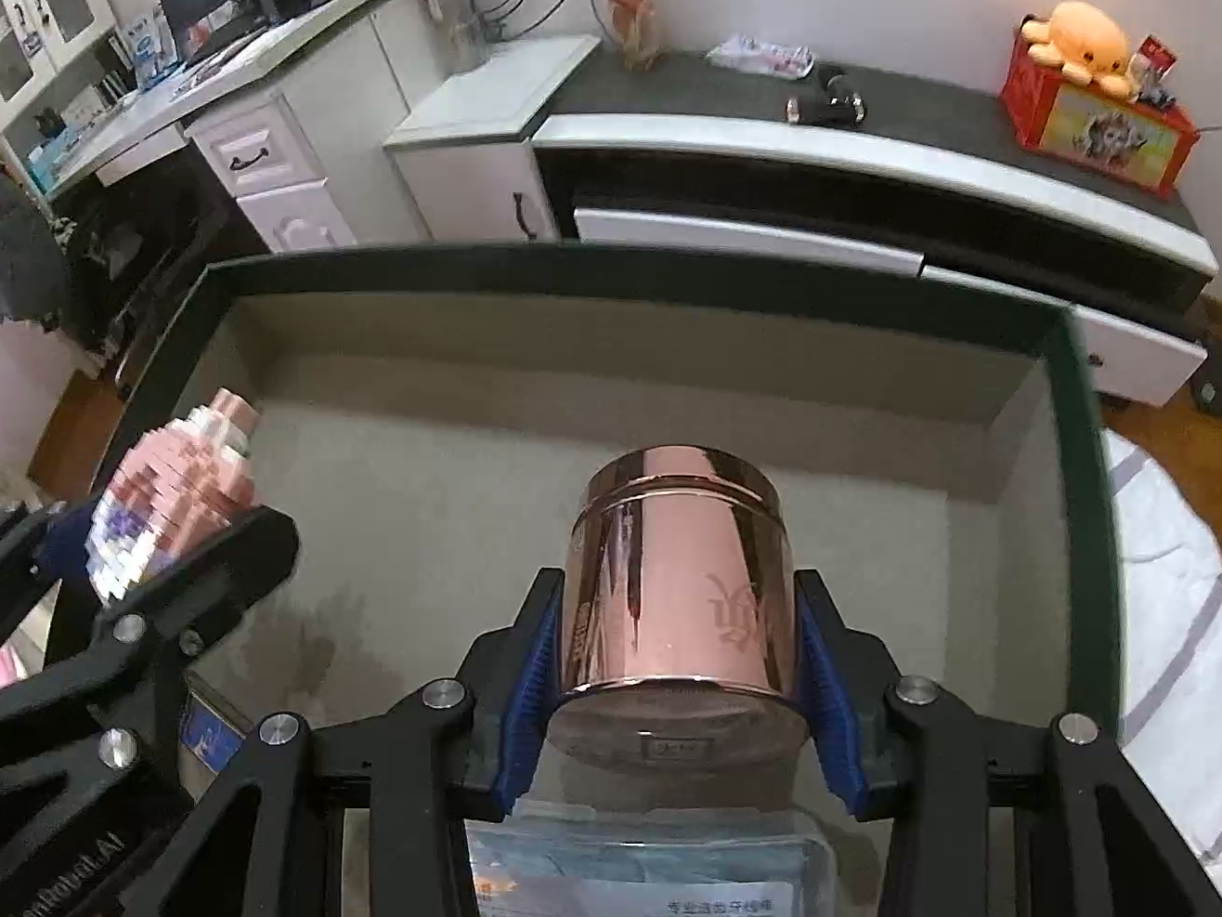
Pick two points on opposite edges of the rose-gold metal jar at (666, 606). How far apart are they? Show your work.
Physical span ≈ 4.1 cm
Edges: (563, 605), (794, 609)
Span in pixels = √((794 − 563)² + (609 − 605)²) = 231 px
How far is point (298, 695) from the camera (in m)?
0.135
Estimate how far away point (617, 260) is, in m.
0.135
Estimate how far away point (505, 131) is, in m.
0.799
